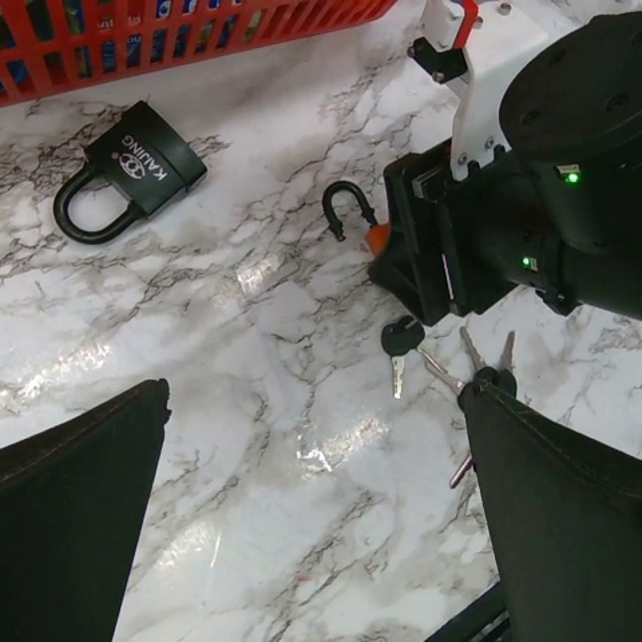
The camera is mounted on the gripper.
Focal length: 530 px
Pushing the black padlock leftward: does that bring it nearer the image centre?
no
Put a dot at the midpoint of the black padlock and the small metal key at (x=404, y=335): is the small metal key at (x=404, y=335) to the dot's right or left?
right
To place a caption next to the small metal key at (x=404, y=335) inside the gap between the small metal key at (x=404, y=335) and the gripper, should it sit to the left or right of the small metal key at (x=404, y=335)?
left
Sorting by position in the frame with the lowest in the image listed first, which of the black padlock or the small metal key at (x=404, y=335) comes first?
the small metal key
